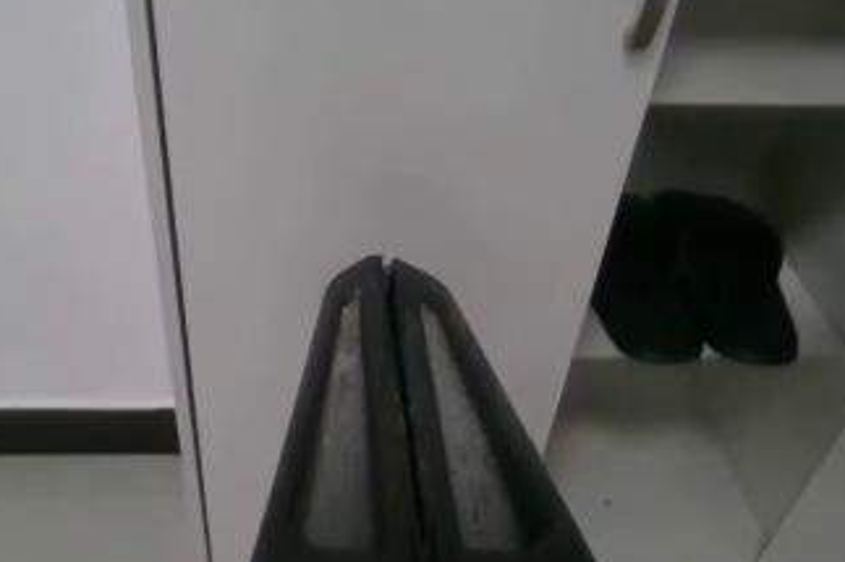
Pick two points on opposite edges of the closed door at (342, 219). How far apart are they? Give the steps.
Actual size ≈ 23.4 cm
Opposite edges: (173, 219), (610, 219)
Size in pixels = 610 − 173 = 437 px
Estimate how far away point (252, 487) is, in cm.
59.2
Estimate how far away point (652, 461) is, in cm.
81.6
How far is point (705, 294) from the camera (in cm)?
65.7
